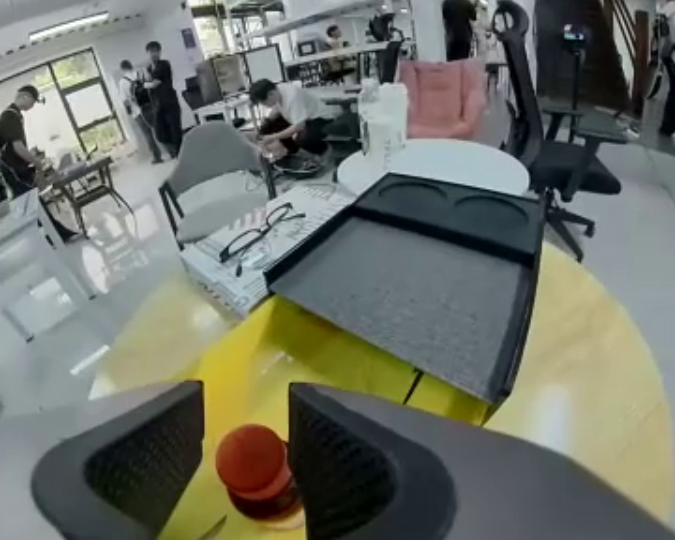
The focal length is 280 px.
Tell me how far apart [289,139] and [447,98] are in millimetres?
1479

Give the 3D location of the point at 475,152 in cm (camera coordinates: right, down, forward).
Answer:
(43.0, -33.8, 83.2)

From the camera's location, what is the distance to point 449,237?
29.8cm

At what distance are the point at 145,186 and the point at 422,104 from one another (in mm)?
3466

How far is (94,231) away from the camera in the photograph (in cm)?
226.4

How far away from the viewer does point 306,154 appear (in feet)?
8.784

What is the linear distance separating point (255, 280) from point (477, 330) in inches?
8.62

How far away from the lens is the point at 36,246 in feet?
2.042

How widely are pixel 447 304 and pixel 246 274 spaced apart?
0.209 m

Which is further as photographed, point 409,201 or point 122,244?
point 122,244

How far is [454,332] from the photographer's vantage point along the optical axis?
22.5cm

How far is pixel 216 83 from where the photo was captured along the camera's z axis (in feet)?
7.992

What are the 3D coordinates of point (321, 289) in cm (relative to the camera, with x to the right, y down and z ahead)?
(-1.4, 1.8, 26.6)

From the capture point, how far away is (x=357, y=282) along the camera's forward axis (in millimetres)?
271

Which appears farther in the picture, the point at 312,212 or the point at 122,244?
the point at 122,244

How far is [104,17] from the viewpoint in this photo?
2.282m

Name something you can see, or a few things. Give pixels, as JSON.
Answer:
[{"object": "small bottle", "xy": [255, 471]}]

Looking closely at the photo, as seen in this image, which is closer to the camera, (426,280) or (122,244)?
(426,280)
